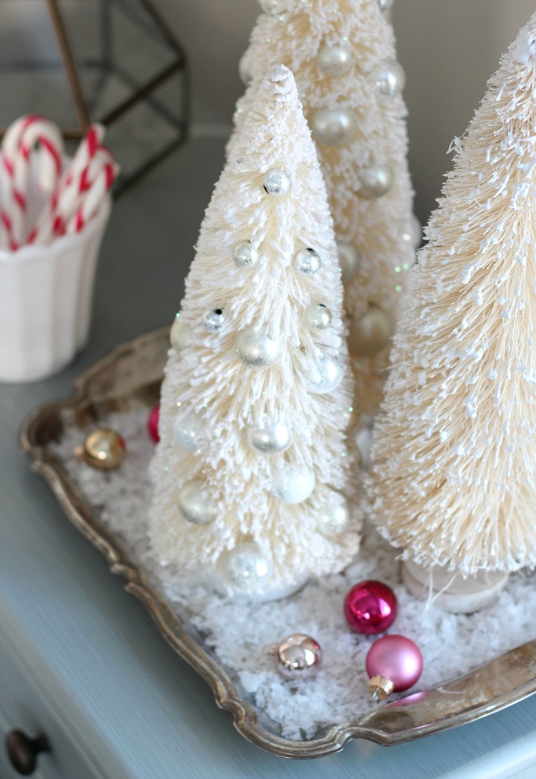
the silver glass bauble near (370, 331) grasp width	2.5 centimeters
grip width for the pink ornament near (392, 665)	2.4 centimeters
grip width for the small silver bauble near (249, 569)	2.3 centimeters
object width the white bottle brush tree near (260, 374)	7.7 centimeters
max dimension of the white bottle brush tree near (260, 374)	22.1 centimeters
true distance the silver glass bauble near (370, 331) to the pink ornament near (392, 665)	15.3 centimeters
